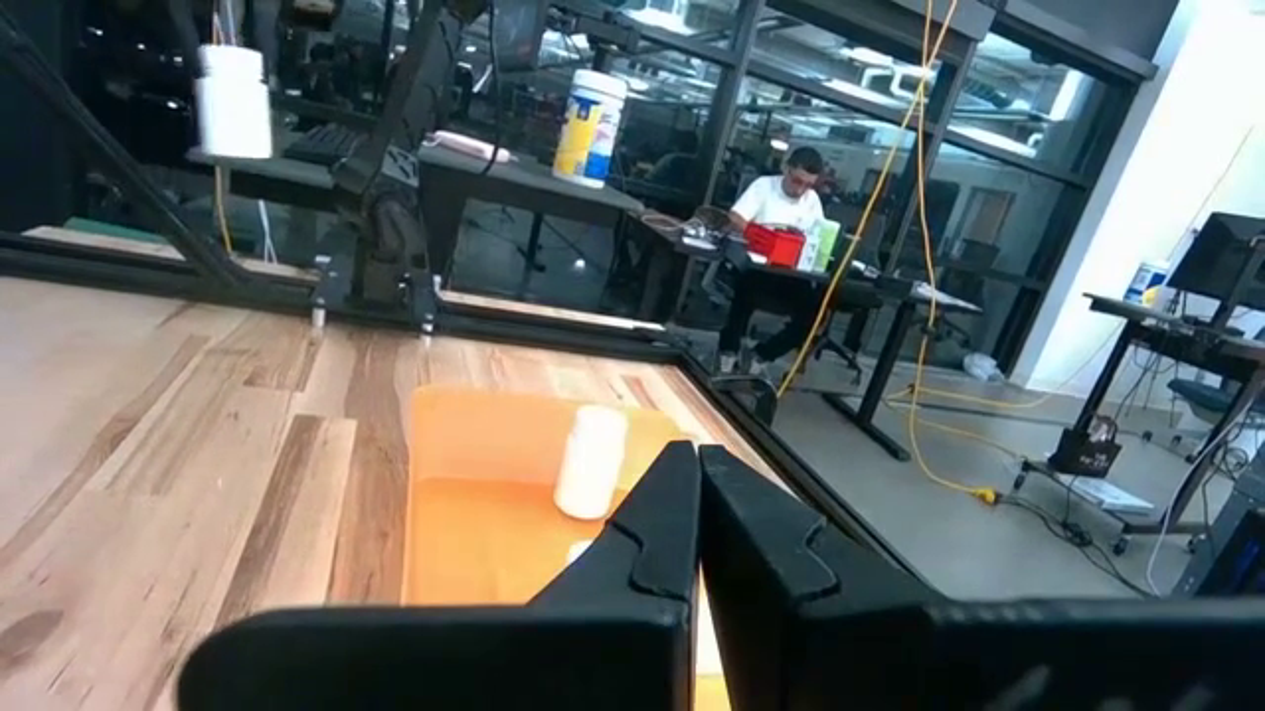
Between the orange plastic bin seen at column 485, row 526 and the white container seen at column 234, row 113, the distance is 326 mm.
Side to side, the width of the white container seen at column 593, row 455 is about 38 mm.
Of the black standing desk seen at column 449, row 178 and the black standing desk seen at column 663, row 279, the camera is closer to the black standing desk seen at column 449, row 178.
